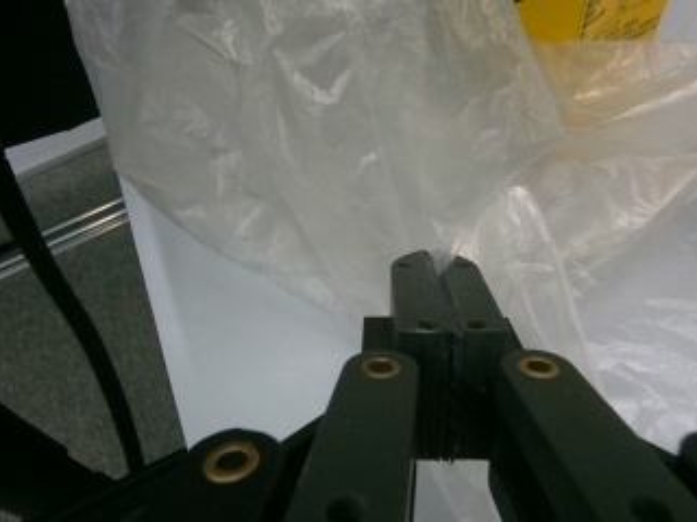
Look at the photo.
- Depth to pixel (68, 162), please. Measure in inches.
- ~46.4 in.
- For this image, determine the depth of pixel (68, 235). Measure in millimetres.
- ~1046 mm.
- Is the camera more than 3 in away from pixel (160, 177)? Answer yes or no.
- Yes.
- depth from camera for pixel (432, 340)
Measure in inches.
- ~3.1 in.
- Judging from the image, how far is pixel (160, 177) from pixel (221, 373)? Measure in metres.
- ~0.077 m.
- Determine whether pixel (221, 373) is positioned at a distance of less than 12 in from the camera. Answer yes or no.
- Yes.
